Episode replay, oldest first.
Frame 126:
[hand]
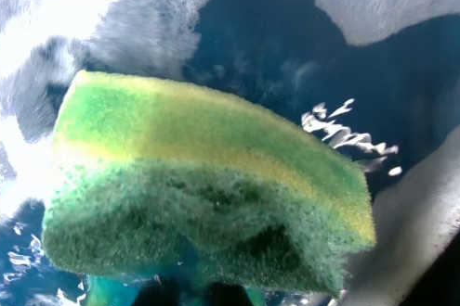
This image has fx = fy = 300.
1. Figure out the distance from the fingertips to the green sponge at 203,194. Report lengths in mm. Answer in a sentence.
Right now, the green sponge at 203,194 is 45 mm from the gripper tips.
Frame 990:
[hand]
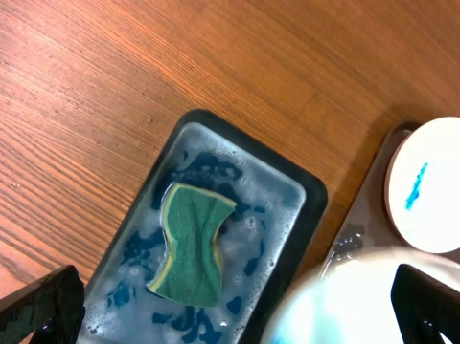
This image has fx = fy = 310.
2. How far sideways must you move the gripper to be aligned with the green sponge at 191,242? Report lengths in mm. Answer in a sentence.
For the fingers to line up with the green sponge at 191,242, the hand should shift 45 mm left.
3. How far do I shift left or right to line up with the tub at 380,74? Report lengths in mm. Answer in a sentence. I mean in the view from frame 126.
The arm's lateral step to align the jaws with the tub at 380,74 is 45 mm right.
